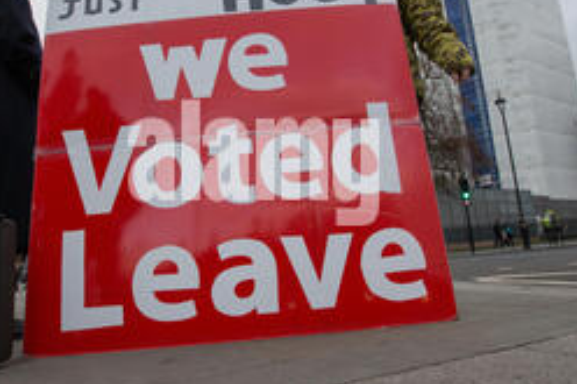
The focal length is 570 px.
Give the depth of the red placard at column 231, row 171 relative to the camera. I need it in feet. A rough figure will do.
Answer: 6 ft
